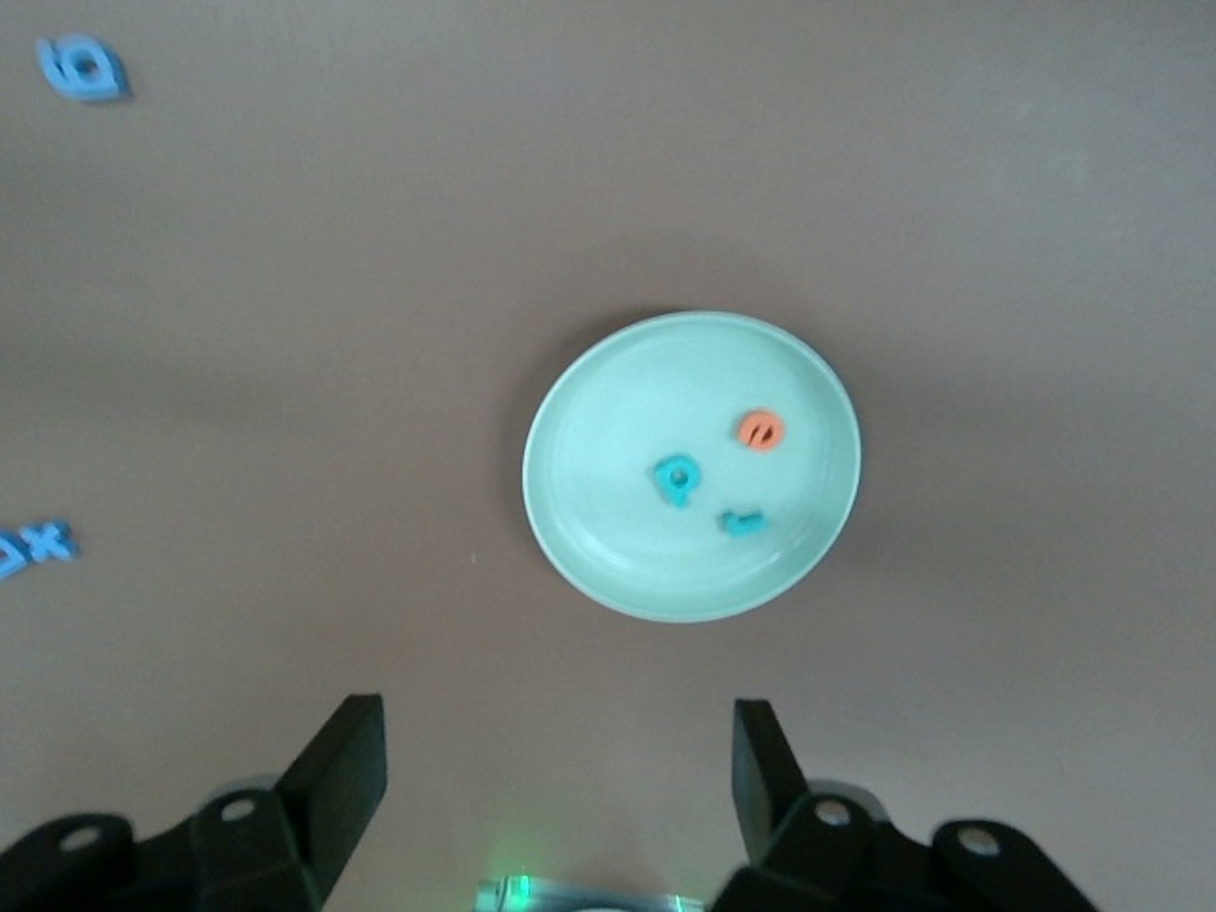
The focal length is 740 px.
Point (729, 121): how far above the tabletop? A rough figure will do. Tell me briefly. It's 0 cm up.
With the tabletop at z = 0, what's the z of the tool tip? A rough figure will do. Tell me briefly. I'd estimate 29 cm.
